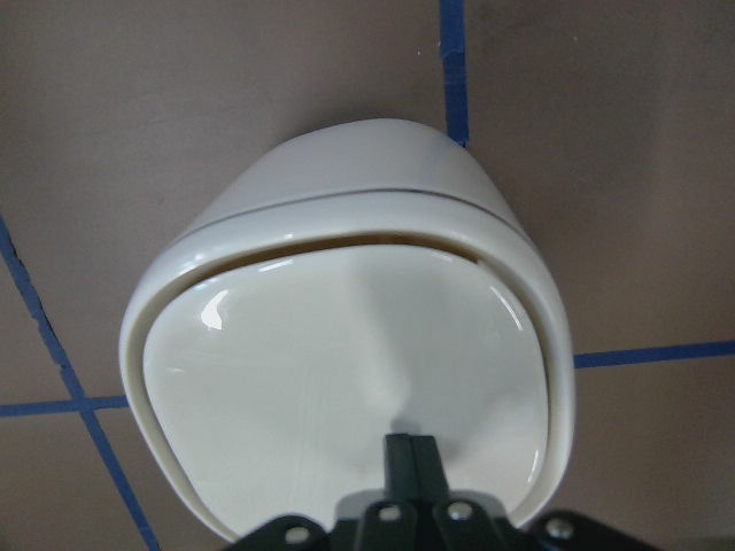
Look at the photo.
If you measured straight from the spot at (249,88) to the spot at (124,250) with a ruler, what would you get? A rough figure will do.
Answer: 11 cm
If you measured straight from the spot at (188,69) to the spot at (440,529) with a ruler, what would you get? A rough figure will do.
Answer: 22 cm
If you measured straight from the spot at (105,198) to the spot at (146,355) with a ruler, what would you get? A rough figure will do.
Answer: 16 cm
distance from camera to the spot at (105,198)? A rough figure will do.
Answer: 27 cm
